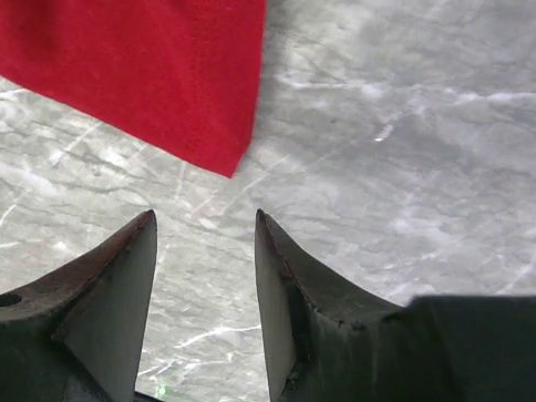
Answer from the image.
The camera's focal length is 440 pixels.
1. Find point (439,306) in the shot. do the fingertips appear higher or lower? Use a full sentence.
In the shot, the fingertips appear higher than point (439,306).
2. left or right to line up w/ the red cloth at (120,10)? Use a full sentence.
To bring the tool in line with the red cloth, nudge it left.
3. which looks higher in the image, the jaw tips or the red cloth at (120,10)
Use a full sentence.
The red cloth at (120,10) is higher in the image.
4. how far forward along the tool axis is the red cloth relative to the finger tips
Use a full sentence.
The gripper's remaining advance to be level with the red cloth is 6.9 centimetres.
